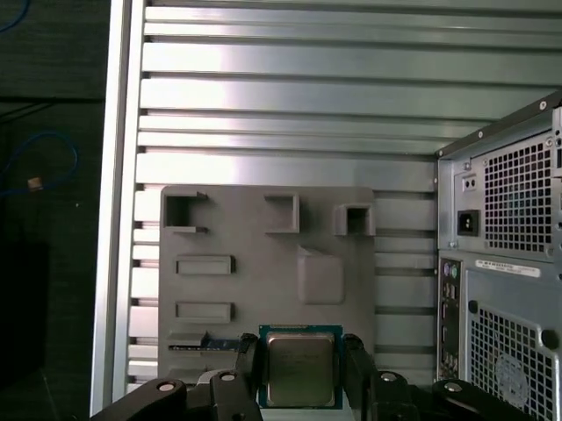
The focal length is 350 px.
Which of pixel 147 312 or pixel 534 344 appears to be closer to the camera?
pixel 534 344

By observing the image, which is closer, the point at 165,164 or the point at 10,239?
the point at 165,164

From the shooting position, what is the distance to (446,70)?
36.7 cm

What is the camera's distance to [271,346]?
0.149 m

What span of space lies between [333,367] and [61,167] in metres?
1.358

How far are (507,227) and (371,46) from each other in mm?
232

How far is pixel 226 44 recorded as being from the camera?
1.211 feet

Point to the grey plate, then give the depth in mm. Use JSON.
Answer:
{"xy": [264, 264], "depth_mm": 352}

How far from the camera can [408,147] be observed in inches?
14.30

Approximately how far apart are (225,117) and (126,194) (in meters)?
0.130

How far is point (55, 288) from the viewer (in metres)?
1.192

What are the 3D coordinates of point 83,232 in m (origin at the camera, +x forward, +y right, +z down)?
(1.205, -0.690, 0.063)

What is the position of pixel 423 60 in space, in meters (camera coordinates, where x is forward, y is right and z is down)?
(0.368, 0.152, -0.165)

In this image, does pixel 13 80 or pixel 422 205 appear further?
pixel 13 80

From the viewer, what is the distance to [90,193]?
1.214 m

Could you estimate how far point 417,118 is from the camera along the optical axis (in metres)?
0.365

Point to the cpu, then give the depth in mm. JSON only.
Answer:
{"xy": [300, 369], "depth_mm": 148}

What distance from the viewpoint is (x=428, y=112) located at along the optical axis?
1.197 ft

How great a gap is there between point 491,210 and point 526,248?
0.180 feet
